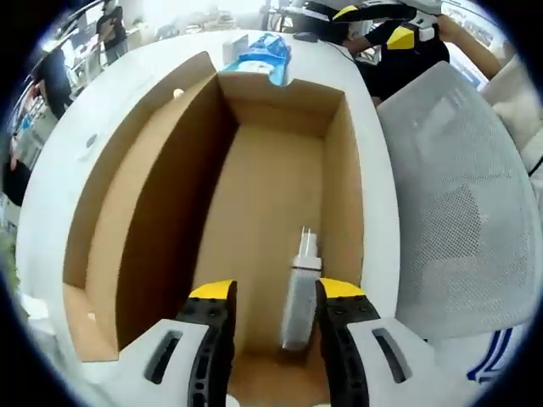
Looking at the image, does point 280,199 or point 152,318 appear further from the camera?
point 280,199

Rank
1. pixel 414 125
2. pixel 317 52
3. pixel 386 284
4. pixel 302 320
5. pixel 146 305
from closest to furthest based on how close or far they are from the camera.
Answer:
pixel 146 305 < pixel 302 320 < pixel 386 284 < pixel 414 125 < pixel 317 52

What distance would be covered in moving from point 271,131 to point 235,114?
0.188ft

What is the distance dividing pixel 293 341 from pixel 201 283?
0.342 ft

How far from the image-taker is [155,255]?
0.382ft

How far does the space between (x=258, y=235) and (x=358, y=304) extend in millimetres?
127

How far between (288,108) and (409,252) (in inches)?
10.39

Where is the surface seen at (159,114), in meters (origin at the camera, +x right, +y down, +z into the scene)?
(-0.169, -0.125, 0.191)

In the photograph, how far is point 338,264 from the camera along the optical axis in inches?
5.04

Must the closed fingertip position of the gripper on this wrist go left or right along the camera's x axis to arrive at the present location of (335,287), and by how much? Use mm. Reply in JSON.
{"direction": "right", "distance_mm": 37}

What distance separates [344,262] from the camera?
4.78 inches

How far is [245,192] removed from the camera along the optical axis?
0.655ft

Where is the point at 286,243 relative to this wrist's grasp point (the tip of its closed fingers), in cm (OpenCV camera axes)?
(1.1, -0.7, 5.9)

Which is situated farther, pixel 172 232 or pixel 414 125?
pixel 414 125

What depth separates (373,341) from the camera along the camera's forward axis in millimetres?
45

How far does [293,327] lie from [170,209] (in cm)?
14.7

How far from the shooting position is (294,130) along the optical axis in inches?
9.19

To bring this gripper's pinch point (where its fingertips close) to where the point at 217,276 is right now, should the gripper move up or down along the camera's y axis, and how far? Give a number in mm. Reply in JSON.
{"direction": "down", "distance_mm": 24}

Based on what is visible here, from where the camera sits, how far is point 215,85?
0.535ft

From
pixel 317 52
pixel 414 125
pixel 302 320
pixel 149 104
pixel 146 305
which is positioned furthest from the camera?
pixel 317 52

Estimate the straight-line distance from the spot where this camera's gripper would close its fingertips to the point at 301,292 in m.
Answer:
0.039

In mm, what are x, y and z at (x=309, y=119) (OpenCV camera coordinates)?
(41, -107, 213)

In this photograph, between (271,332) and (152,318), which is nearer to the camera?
(152,318)

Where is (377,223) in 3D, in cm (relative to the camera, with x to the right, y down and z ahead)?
(13.1, 2.8, 20.8)

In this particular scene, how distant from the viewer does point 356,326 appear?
0.056 meters

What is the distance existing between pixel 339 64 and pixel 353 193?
1.618 feet

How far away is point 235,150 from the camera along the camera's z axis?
221 mm
